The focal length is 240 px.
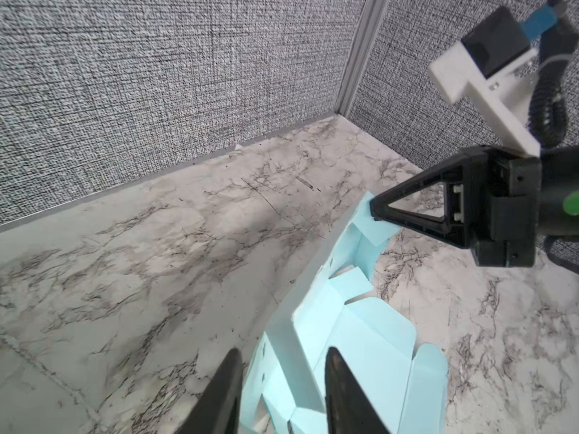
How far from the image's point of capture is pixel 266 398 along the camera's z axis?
233 millimetres

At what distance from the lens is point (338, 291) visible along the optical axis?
1.034 ft

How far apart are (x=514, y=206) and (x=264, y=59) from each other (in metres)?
0.482

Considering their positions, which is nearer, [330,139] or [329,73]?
[330,139]

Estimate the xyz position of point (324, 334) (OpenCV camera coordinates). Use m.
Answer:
(0.043, 0.136, 0.298)

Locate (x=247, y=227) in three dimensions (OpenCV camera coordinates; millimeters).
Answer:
(-66, 17, 383)

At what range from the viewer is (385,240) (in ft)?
0.823

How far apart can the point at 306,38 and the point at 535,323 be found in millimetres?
631

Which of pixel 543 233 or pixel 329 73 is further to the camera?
pixel 329 73

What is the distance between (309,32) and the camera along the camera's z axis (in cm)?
52.9

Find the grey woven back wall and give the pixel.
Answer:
[112,75]

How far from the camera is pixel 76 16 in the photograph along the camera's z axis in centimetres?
27.9

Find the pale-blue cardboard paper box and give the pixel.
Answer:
(368, 337)

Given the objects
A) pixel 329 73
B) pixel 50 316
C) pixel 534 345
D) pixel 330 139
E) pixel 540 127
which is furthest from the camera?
pixel 329 73

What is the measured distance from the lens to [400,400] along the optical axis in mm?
272

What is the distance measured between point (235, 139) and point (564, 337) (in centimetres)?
64.9

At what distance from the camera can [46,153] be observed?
326 mm

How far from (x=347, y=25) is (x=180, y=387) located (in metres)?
0.729

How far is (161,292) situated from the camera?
0.294 m
